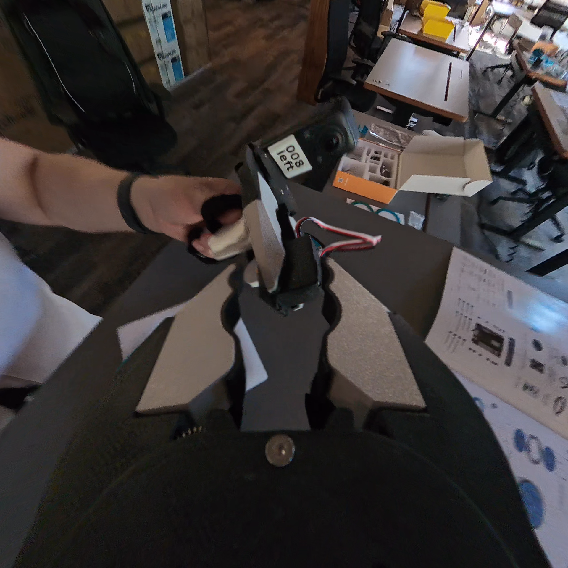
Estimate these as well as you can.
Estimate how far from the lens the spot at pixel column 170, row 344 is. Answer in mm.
80 mm.

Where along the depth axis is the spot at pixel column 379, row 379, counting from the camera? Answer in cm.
6.8 cm.

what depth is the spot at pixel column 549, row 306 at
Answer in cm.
34.2 cm.

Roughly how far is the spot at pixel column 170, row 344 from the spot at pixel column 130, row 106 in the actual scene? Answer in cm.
223.0 cm.

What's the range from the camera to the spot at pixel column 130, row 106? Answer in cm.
163.1 cm.

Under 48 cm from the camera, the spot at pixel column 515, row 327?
Yes.

